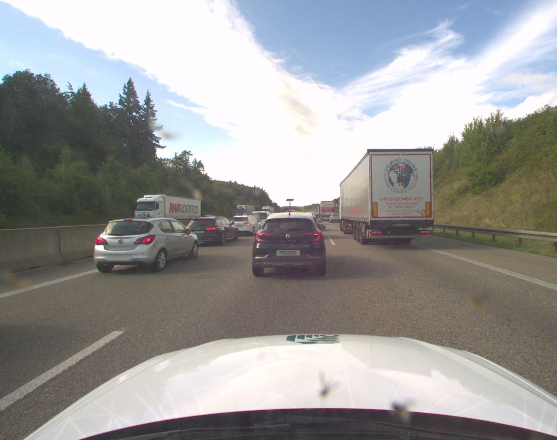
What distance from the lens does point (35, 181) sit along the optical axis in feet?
133

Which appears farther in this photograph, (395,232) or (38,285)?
(395,232)

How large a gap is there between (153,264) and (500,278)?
839cm

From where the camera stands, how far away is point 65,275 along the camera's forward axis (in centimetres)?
914

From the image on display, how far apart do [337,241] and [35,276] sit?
12370 mm

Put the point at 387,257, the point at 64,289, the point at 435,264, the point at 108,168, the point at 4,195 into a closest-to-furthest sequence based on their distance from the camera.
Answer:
the point at 64,289 → the point at 435,264 → the point at 387,257 → the point at 4,195 → the point at 108,168

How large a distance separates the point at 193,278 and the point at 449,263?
7102mm

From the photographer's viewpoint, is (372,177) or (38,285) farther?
(372,177)

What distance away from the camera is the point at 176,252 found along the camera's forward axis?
10028 mm

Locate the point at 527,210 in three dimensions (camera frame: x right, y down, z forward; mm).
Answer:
(15616, -562, 18816)

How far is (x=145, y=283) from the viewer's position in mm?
7708

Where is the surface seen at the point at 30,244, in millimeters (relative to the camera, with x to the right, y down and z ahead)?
(-7206, 699, 10340)

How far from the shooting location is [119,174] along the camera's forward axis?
61837 millimetres

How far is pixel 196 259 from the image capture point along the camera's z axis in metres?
11.3

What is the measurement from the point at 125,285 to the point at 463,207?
28.3 m

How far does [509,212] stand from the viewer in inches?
809

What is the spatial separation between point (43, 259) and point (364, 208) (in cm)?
1139

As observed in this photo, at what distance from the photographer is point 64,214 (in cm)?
4222

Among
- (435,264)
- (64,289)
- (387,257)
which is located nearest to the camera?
(64,289)

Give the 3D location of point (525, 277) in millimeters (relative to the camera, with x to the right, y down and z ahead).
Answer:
(5594, 1290, 6837)

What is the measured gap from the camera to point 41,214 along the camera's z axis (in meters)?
38.2

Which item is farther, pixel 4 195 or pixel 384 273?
pixel 4 195

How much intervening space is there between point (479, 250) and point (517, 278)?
577 cm
